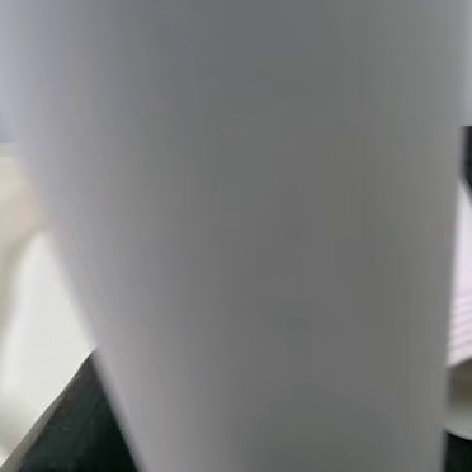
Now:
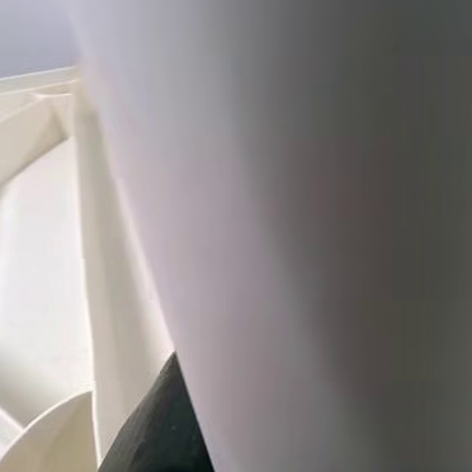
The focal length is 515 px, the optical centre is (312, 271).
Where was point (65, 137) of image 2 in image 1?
hidden
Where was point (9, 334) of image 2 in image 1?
[22, 385]
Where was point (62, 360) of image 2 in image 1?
hidden
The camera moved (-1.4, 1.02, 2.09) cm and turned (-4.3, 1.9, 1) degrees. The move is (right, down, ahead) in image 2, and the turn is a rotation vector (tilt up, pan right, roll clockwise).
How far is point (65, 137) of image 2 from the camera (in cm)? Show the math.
In image 1: hidden, so can't triangulate
Depth ≈ 32.3 cm
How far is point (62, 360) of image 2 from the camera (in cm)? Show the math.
In image 1: hidden, so can't triangulate
Depth ≈ 17.1 cm
